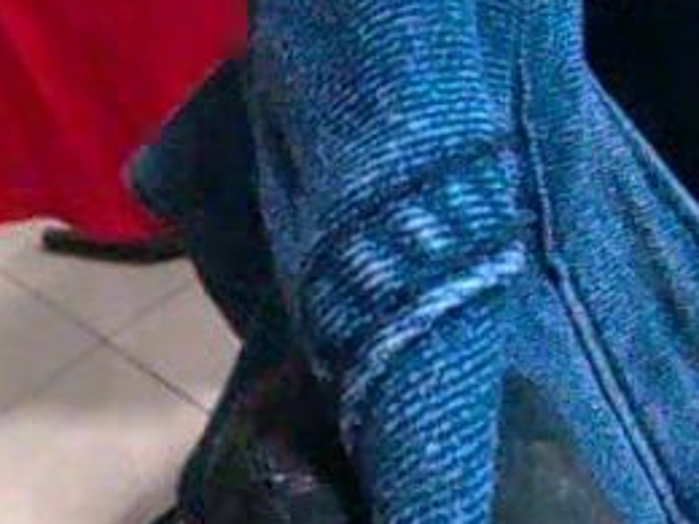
Looking through the camera, point 388,337 is about 67 mm away.
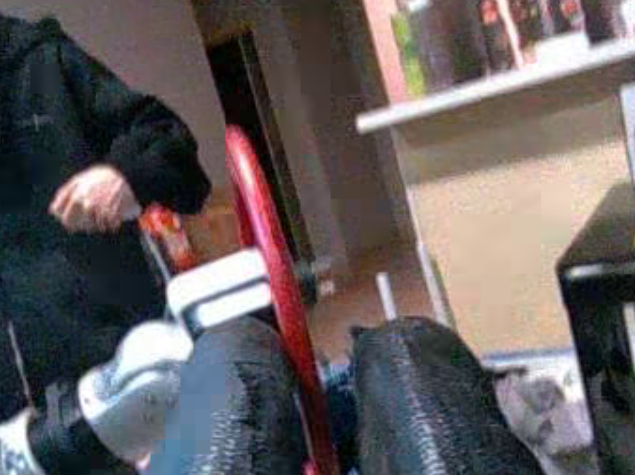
Looking through the camera, point 145,141 is about 1197 mm away.
